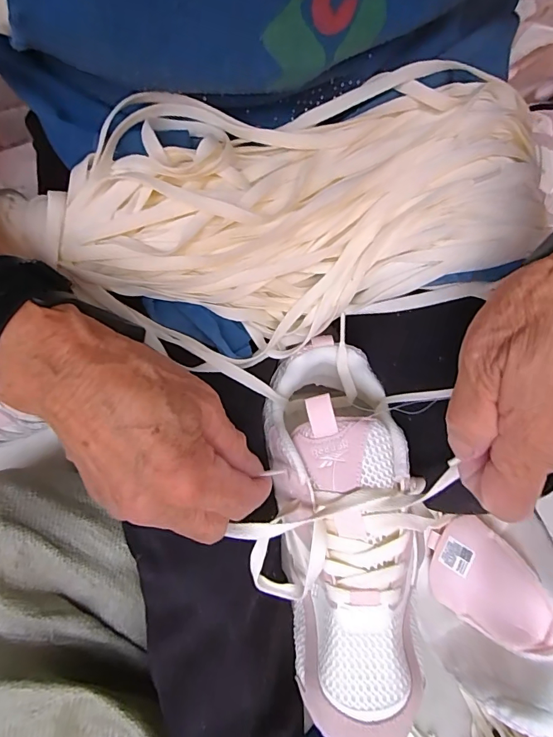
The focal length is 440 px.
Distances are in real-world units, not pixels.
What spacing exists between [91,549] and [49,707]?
12.2cm

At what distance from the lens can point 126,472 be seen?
0.191 meters

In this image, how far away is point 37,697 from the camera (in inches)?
15.11

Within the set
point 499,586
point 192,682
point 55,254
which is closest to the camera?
point 55,254

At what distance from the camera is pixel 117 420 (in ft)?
0.615

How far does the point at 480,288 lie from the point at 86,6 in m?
0.238

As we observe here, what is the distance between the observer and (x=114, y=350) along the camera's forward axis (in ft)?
0.639

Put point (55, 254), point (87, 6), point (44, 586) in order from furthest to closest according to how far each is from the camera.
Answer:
point (44, 586) → point (55, 254) → point (87, 6)

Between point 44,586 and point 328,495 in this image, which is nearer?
point 328,495

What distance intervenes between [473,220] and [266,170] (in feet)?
0.408

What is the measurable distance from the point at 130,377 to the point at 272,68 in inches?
6.33

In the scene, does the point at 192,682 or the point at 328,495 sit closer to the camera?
the point at 328,495

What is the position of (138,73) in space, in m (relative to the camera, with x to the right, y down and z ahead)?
(-0.067, -0.144, 0.205)

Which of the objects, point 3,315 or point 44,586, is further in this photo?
point 44,586

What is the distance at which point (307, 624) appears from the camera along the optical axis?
278 millimetres

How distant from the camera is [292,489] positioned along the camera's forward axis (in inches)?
10.40

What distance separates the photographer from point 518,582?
0.359 m

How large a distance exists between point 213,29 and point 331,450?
0.216 metres

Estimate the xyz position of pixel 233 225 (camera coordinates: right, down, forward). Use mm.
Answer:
(-24, -80, 238)

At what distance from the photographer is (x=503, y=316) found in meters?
0.175

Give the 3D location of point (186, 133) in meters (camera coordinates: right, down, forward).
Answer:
(-0.052, -0.135, 0.243)

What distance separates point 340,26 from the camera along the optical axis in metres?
0.191

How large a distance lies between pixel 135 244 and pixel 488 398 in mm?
189
